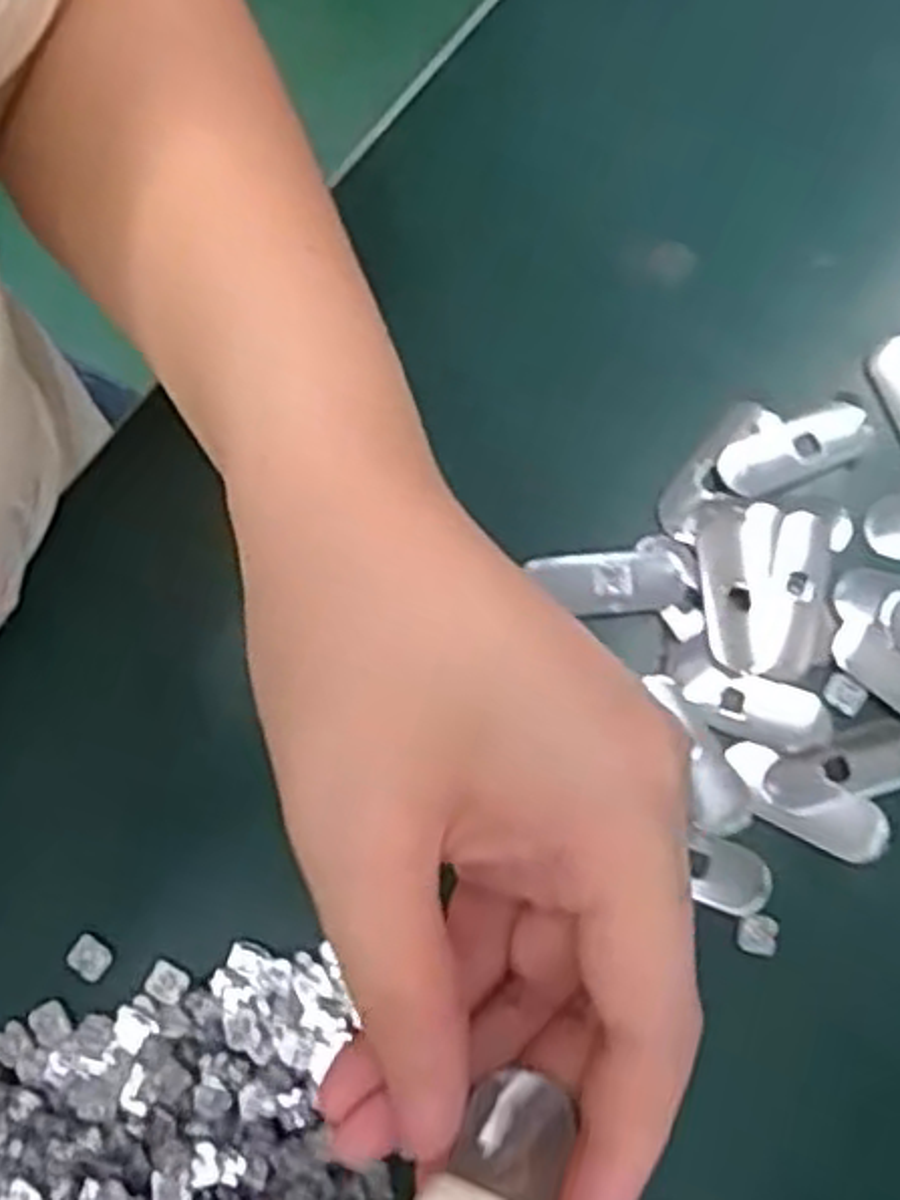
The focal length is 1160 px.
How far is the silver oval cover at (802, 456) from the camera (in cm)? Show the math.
Opposite edges: (716, 478), (867, 415)
Real size ~ 5.1 cm
Apparent size = sqrt((867 - 716)**2 + (478 - 415)**2) = 164 px
Depth = focal length * real size / apparent size = 1160 * 5.1 / 164 = 36.1 cm
